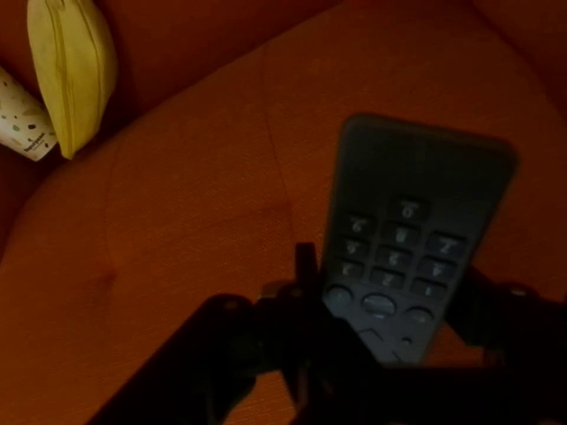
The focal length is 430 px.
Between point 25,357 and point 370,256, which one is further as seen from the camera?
point 25,357

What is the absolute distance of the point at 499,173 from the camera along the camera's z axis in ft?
0.358

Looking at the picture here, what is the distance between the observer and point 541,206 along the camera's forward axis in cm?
26.9

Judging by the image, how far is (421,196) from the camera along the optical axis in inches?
4.66

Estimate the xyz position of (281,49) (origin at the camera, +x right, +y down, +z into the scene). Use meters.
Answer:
(-0.002, -0.175, 0.465)

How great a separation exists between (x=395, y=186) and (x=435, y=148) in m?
0.015

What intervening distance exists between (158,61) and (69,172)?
0.579 ft

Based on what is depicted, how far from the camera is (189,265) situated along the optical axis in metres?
0.352

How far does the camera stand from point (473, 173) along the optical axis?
111 millimetres

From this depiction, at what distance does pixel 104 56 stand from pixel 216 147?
223mm

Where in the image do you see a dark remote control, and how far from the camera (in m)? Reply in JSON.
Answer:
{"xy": [405, 227], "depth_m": 0.125}

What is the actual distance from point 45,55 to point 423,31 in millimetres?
414

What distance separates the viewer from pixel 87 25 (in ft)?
1.607

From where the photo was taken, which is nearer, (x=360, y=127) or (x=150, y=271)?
(x=360, y=127)

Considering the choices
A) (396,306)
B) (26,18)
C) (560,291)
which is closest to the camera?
(396,306)

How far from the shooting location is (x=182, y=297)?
342mm

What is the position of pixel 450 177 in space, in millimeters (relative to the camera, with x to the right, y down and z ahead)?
(44, -9, 113)

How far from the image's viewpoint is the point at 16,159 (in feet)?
1.978
